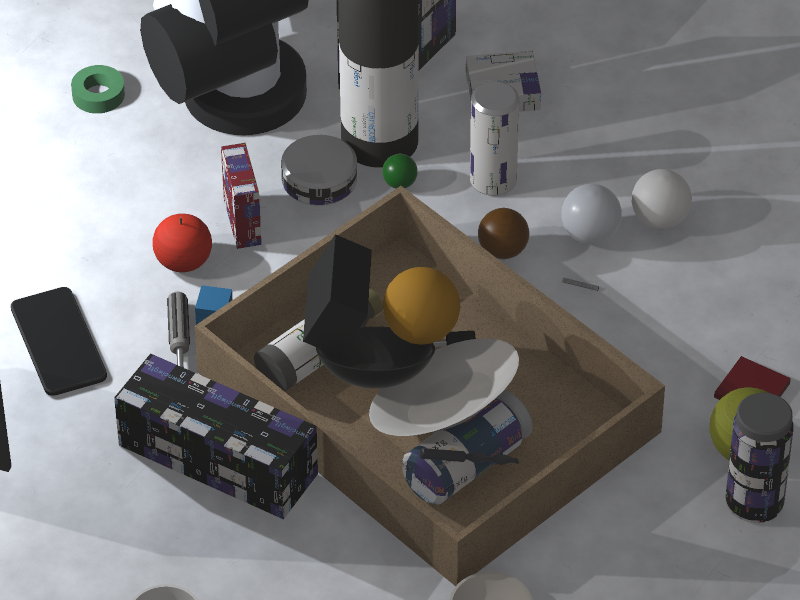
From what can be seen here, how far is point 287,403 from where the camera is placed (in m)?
3.620

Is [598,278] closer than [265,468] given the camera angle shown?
No

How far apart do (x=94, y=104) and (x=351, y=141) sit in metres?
0.305

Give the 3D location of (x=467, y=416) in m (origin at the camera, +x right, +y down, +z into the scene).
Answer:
(0.069, 0.119, 3.570)

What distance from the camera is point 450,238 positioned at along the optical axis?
12.442 ft

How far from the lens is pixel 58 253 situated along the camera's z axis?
386.4 cm

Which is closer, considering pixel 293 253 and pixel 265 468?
pixel 265 468

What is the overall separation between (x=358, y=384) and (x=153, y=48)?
52.1 centimetres

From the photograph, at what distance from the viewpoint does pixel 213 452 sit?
359.2 centimetres

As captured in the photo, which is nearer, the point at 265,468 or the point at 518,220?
the point at 265,468

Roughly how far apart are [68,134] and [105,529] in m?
0.581

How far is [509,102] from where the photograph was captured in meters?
3.831

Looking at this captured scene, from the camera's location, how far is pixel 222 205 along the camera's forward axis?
391.3 centimetres

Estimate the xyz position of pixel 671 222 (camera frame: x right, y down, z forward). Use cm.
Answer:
(29.9, -8.5, 385.3)

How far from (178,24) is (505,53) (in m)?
0.402

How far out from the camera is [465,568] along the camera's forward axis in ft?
11.610

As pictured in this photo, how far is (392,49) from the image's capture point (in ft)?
12.532
